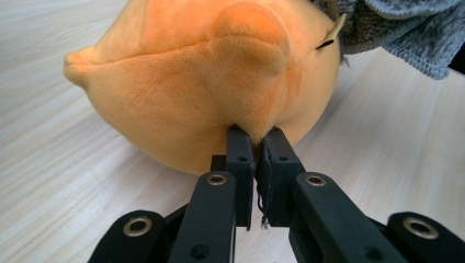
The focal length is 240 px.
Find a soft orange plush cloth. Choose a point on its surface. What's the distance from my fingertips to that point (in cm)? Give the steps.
Where the fingertips would meet: pixel (252, 147), depth: about 11.4 cm
Soft orange plush cloth: pixel (199, 66), depth: about 8.8 cm
Forward = object depth - fingertip depth = 8.8 - 11.4 = -2.6 cm
Right of the fingertips: about -2.2 cm
Down from the fingertips: about -3.2 cm
Distance = sqrt(forward^2 + right^2 + down^2) = sqrt((-2.6)^2 + (-2.2)^2 + (-3.2)^2) = 4.7 cm
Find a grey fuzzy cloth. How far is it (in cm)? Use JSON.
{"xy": [416, 27], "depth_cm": 11.6}
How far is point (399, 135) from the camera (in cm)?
22.0
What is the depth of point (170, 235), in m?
0.064
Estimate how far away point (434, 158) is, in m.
0.209
